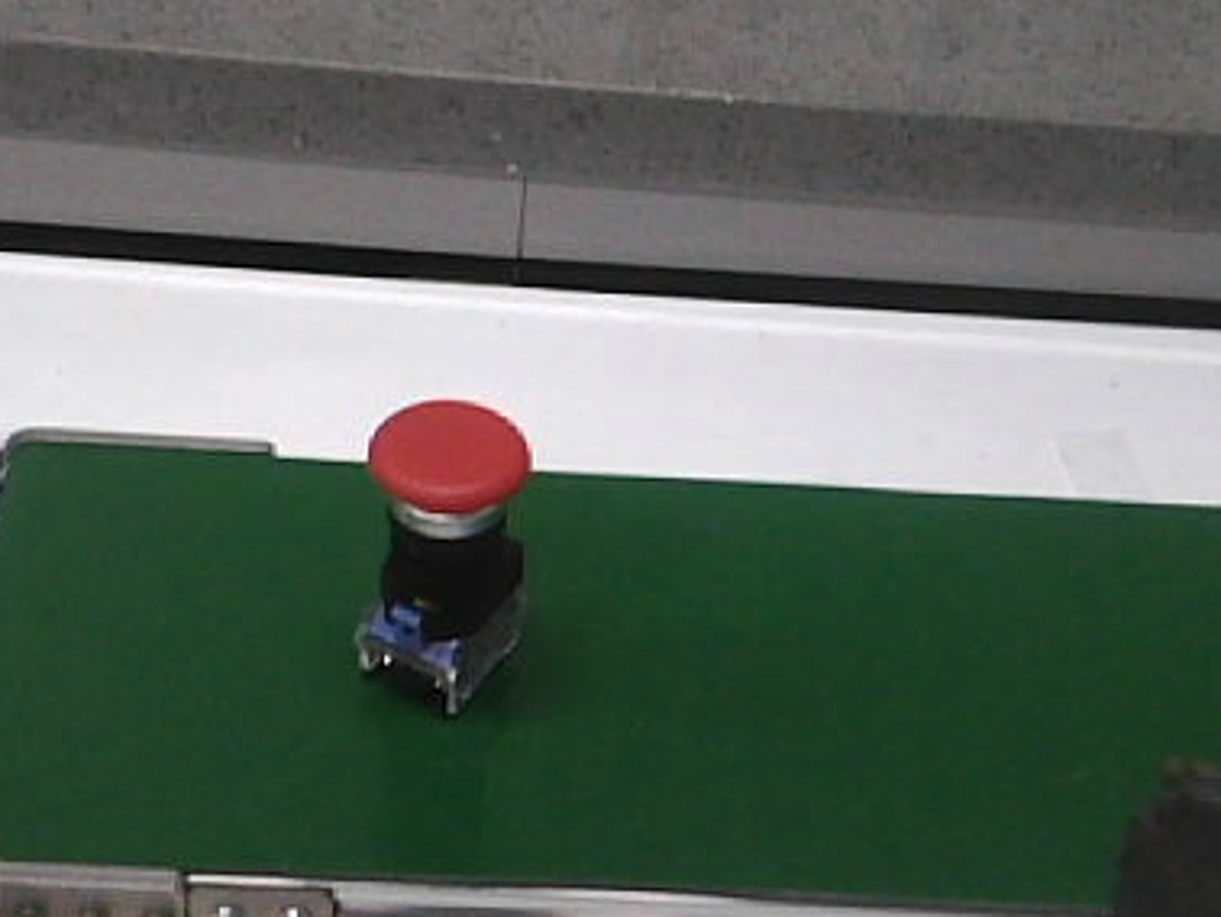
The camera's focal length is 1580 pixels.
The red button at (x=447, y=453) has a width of 3.7 cm.
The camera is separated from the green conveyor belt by 41.3 cm.
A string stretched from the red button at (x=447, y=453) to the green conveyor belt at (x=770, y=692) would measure 11.1 cm.
